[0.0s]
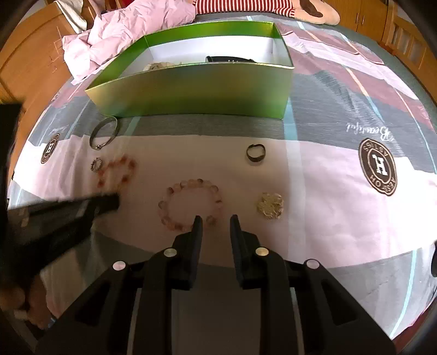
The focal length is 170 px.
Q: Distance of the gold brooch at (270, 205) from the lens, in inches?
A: 5.6 inches
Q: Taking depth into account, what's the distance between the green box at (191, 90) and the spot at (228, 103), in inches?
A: 1.8 inches
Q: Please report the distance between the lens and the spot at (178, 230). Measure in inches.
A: 5.7 inches
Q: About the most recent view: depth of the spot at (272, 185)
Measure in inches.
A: 6.0 inches
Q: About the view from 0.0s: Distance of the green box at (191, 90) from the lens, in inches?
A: 6.6 inches
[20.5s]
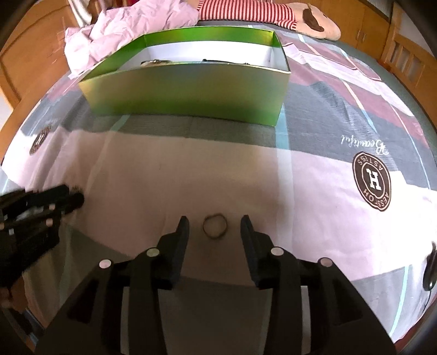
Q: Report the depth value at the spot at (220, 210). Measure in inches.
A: 5.4 inches
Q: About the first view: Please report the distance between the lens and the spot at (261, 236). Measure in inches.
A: 5.3 inches
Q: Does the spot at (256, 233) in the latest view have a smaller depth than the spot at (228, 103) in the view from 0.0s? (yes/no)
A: yes
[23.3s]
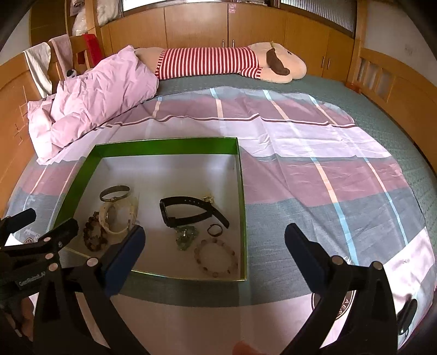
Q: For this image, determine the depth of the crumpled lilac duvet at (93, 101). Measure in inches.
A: 15.8 inches
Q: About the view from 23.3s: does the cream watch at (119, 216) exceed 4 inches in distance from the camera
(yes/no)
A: yes
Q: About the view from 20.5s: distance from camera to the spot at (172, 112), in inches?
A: 7.6 inches
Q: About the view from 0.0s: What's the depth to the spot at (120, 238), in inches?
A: 5.7 inches
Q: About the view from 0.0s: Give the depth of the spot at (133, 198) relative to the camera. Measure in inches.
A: 6.5 inches
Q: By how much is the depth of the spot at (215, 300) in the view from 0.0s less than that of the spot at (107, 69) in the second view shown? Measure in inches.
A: 3.4 inches
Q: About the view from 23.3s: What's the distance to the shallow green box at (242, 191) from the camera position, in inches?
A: 7.7 inches
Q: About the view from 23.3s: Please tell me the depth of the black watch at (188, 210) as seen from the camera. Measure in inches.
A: 10.2 inches
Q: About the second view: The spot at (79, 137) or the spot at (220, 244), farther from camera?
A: the spot at (79, 137)
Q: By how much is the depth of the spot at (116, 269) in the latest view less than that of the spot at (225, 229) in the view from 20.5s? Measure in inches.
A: 2.6 inches
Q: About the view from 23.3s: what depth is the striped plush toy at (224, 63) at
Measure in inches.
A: 28.3 inches
